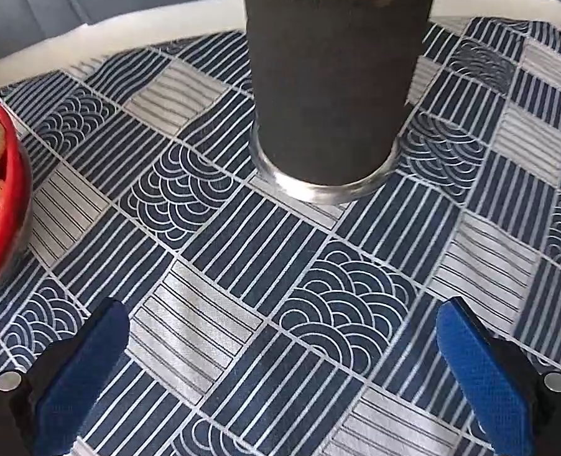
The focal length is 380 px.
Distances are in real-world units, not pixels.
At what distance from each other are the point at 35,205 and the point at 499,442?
341 millimetres

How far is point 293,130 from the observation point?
22.6cm

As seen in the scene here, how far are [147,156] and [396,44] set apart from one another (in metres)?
0.215

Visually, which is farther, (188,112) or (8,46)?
(8,46)

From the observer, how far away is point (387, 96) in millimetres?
199

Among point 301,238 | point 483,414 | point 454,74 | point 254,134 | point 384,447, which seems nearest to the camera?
point 483,414

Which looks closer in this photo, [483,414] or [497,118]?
[483,414]

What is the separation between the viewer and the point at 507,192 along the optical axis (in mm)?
273

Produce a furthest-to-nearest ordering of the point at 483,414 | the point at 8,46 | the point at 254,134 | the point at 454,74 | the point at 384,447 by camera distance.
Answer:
1. the point at 8,46
2. the point at 454,74
3. the point at 254,134
4. the point at 384,447
5. the point at 483,414

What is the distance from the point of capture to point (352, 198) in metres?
0.273

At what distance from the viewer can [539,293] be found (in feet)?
0.769

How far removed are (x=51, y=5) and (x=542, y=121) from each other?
56.2 centimetres

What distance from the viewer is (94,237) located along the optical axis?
265 millimetres

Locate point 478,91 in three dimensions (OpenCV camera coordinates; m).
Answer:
(0.194, -0.130, 0.321)

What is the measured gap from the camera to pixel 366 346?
0.751 feet

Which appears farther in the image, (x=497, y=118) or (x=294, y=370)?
(x=497, y=118)

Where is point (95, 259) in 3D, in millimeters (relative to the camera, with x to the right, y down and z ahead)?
(-135, 25, 258)

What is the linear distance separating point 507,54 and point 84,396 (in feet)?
1.535

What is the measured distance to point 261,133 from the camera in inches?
10.44

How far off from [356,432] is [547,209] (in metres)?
0.230

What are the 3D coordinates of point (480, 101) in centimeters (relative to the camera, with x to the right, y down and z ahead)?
(19.2, -11.7, 31.5)

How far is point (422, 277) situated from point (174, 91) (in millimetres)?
263

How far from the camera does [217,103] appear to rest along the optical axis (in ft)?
1.045
